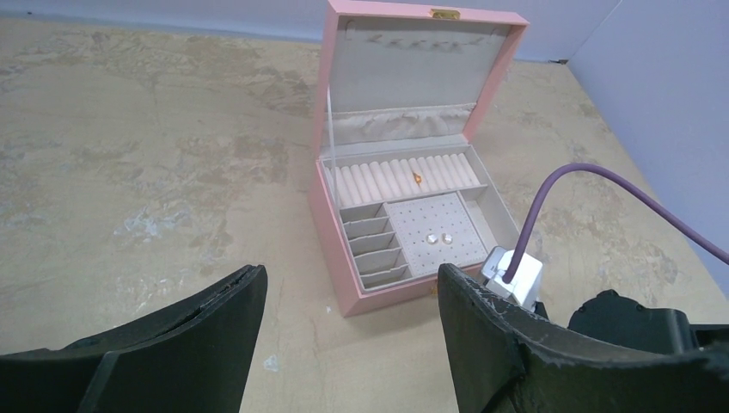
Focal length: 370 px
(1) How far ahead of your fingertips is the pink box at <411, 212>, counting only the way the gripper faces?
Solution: 8.5 in or so.
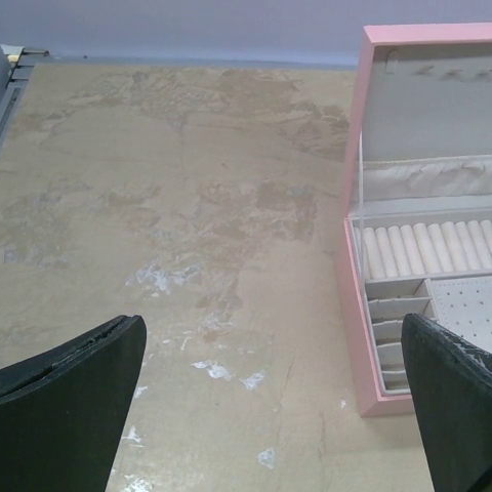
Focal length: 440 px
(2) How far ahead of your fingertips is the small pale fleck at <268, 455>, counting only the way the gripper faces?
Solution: 1.8 in or so.
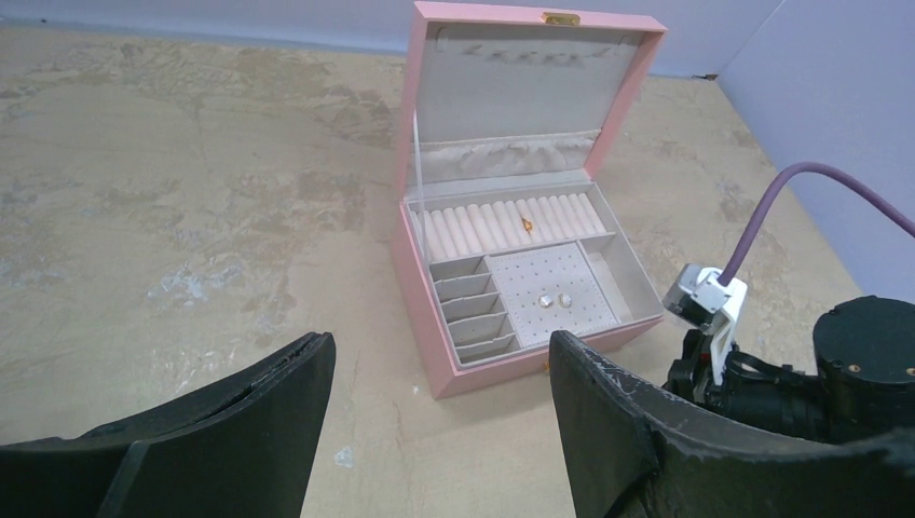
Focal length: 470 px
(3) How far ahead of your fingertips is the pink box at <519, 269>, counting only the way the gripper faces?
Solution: 8.4 in or so.
